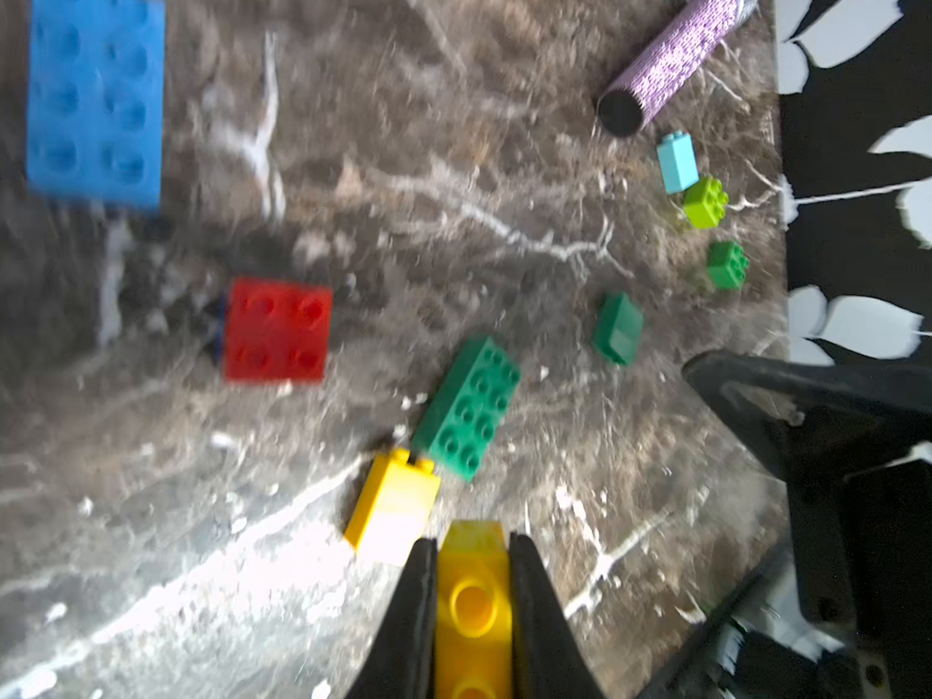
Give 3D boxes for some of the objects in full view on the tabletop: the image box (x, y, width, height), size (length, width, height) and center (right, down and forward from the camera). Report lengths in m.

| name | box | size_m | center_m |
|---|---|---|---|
| green toy brick | [411, 337, 110, 144] | [0.064, 0.034, 0.023] | [-0.001, 0.027, 0.223] |

